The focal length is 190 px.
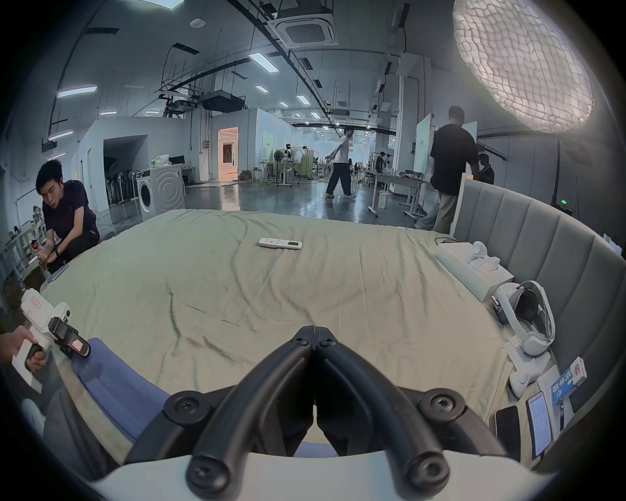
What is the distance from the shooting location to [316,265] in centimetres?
55.8

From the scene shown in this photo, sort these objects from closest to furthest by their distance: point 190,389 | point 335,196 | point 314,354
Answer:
point 314,354 < point 190,389 < point 335,196

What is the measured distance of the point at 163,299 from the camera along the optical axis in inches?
13.89

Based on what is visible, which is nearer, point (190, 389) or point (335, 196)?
point (190, 389)

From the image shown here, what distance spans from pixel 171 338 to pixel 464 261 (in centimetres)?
84.4

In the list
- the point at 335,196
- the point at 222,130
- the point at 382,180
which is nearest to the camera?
the point at 382,180

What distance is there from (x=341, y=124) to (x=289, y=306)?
7.75m

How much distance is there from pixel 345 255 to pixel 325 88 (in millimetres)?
8006

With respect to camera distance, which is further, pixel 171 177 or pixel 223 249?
pixel 171 177

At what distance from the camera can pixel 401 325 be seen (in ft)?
1.16

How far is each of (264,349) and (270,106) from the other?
329.47 inches

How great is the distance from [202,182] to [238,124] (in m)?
2.71

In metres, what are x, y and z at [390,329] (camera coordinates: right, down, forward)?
(0.163, 0.166, 0.345)

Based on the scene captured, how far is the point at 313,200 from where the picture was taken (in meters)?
3.91

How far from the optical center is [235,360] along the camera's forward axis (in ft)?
0.86

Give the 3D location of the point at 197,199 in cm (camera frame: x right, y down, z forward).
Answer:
(-292.9, -130.4, 400.7)

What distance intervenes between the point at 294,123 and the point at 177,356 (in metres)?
7.98

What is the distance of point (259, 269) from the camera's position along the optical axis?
52.0cm

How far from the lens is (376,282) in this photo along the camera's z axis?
494mm

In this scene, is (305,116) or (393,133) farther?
(305,116)

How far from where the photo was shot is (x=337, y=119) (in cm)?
616.8

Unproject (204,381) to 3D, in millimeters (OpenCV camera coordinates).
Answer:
(-172, 207, 214)

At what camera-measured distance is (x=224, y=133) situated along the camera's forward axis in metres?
6.06
